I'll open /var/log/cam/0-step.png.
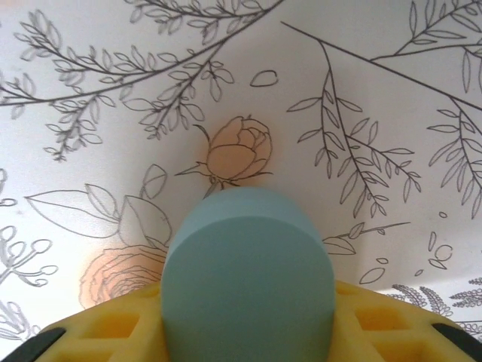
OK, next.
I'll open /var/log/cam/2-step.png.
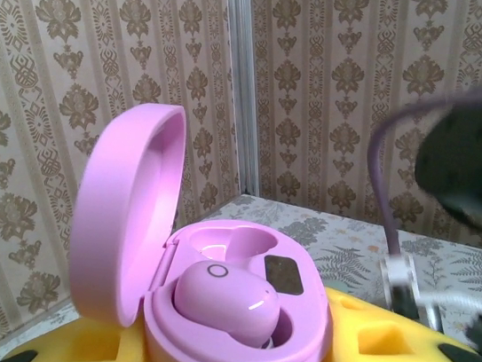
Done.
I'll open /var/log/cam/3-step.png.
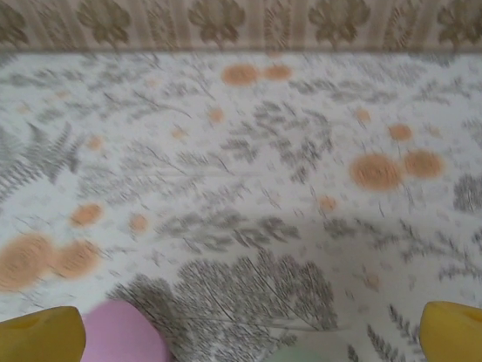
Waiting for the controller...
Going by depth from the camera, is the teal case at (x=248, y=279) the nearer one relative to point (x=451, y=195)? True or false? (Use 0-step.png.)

true

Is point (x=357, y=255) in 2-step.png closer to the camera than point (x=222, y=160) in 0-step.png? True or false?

false

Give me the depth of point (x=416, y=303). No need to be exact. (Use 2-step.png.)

21 cm

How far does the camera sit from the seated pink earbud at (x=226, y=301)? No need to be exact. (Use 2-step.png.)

6 cm

